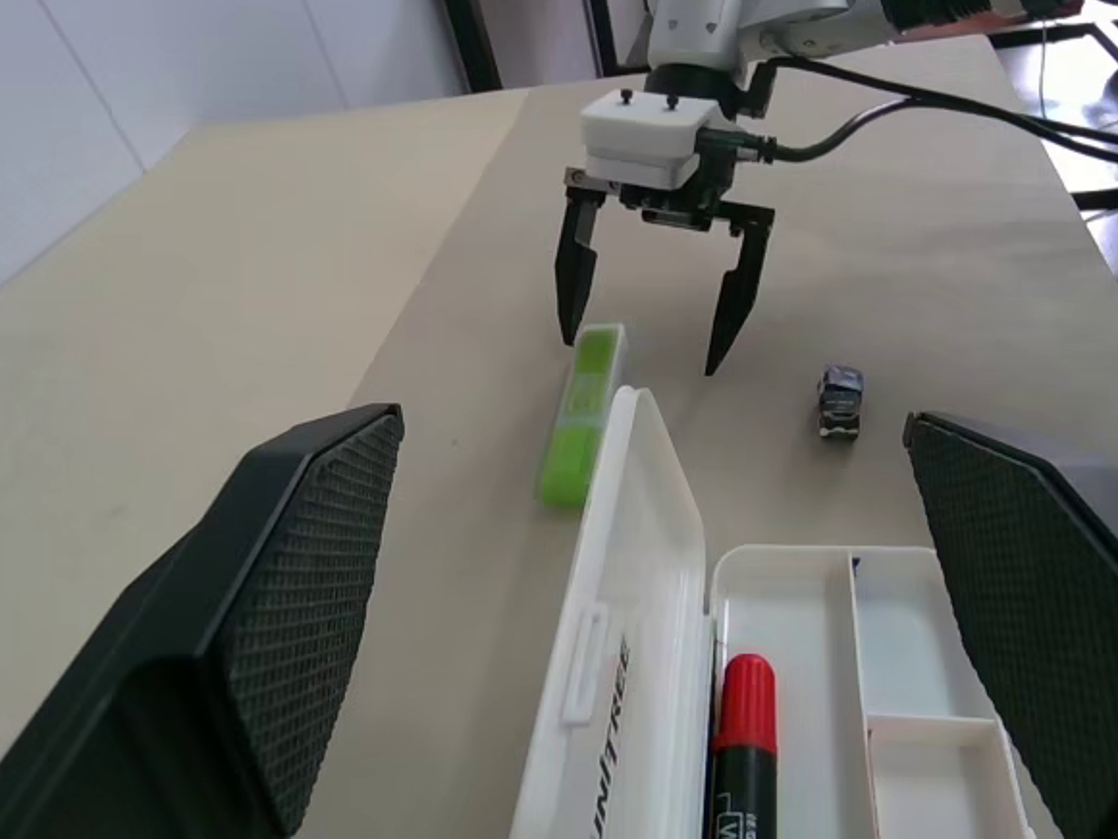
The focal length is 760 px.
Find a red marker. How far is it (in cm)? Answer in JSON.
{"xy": [745, 751], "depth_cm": 20.2}
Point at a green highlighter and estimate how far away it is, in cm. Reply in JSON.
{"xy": [594, 380], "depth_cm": 32.6}
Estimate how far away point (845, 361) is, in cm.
32.8
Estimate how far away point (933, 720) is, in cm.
20.2
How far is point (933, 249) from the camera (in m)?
0.38
